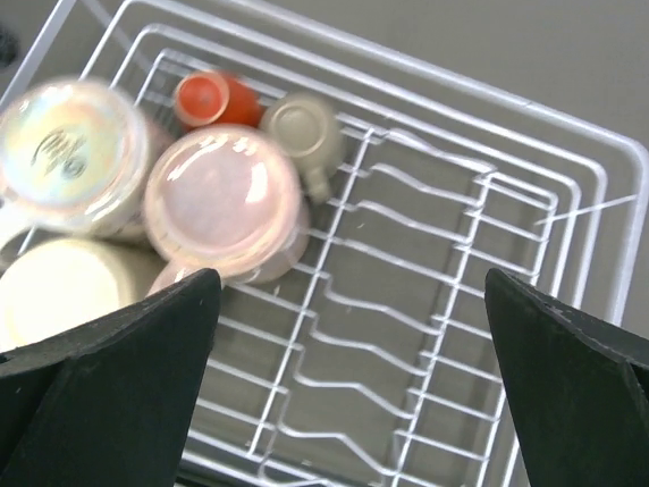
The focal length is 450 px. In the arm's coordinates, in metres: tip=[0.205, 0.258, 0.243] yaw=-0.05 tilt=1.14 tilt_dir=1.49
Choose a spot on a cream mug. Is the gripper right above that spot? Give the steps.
Cream mug: pixel (79, 149)
Spot straight below the gripper: (334, 315)
Error right in the image ≈ -0.145 m
Error up in the image ≈ 0.081 m
Image right, in the arm's axes = (cos(yaw), sin(yaw)) = (cos(-0.05), sin(-0.05)) = (0.999, -0.050)
Image up, in the arm's axes = (-sin(yaw), cos(yaw)) = (0.050, 0.999)
Move = error right * image right + error up * image up = -0.145 * (0.999, -0.050) + 0.081 * (0.050, 0.999) = (-0.141, 0.088) m
Goal = tip + move = (0.205, 0.258) + (-0.141, 0.088) = (0.064, 0.346) m
Distance to move = sqrt((-0.141)^2 + 0.088^2) = 0.166 m
Lined up (within 0.02 m)? 0.166 >= 0.02, so no
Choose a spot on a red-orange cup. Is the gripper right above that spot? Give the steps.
Red-orange cup: pixel (210, 95)
Spot straight below the gripper: (334, 315)
Error right in the image ≈ -0.092 m
Error up in the image ≈ 0.146 m
Image right, in the arm's axes = (cos(yaw), sin(yaw)) = (cos(-0.05), sin(-0.05)) = (0.999, -0.050)
Image up, in the arm's axes = (-sin(yaw), cos(yaw)) = (0.050, 0.999)
Move = error right * image right + error up * image up = -0.092 * (0.999, -0.050) + 0.146 * (0.050, 0.999) = (-0.085, 0.150) m
Goal = tip + move = (0.205, 0.258) + (-0.085, 0.150) = (0.120, 0.408) m
Distance to move = sqrt((-0.085)^2 + 0.150^2) = 0.172 m
Lined up (within 0.02 m)? 0.172 >= 0.02, so no
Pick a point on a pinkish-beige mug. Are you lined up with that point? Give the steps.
Pinkish-beige mug: pixel (225, 209)
Spot straight below the gripper: (334, 315)
Error right in the image ≈ -0.065 m
Error up in the image ≈ 0.049 m
Image right, in the arm's axes = (cos(yaw), sin(yaw)) = (cos(-0.05), sin(-0.05)) = (0.999, -0.050)
Image up, in the arm's axes = (-sin(yaw), cos(yaw)) = (0.050, 0.999)
Move = error right * image right + error up * image up = -0.065 * (0.999, -0.050) + 0.049 * (0.050, 0.999) = (-0.062, 0.052) m
Goal = tip + move = (0.205, 0.258) + (-0.062, 0.052) = (0.143, 0.310) m
Distance to move = sqrt((-0.062)^2 + 0.052^2) = 0.081 m
Lined up (within 0.02 m)? 0.081 >= 0.02, so no
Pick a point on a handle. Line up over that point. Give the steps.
Handle: pixel (315, 179)
Spot straight below the gripper: (334, 315)
Error right in the image ≈ -0.017 m
Error up in the image ≈ 0.092 m
Image right, in the arm's axes = (cos(yaw), sin(yaw)) = (cos(-0.05), sin(-0.05)) = (0.999, -0.050)
Image up, in the arm's axes = (-sin(yaw), cos(yaw)) = (0.050, 0.999)
Move = error right * image right + error up * image up = -0.017 * (0.999, -0.050) + 0.092 * (0.050, 0.999) = (-0.012, 0.093) m
Goal = tip + move = (0.205, 0.258) + (-0.012, 0.093) = (0.193, 0.351) m
Distance to move = sqrt((-0.012)^2 + 0.093^2) = 0.094 m
Already lined up (within 0.02 m)? 0.094 >= 0.02, so no
